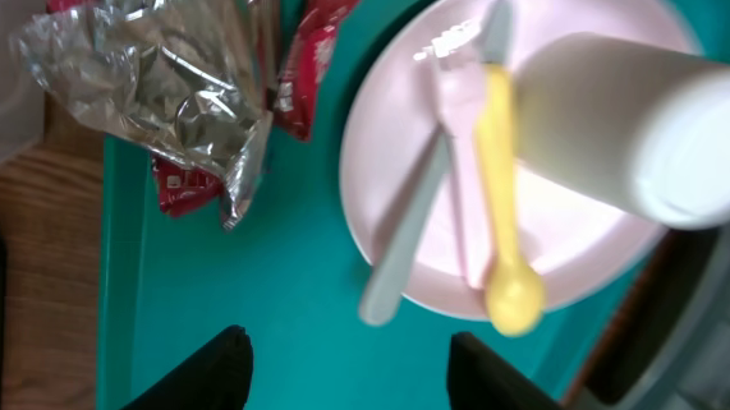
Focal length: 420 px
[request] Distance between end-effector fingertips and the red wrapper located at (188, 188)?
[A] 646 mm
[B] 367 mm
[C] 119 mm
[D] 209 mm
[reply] C
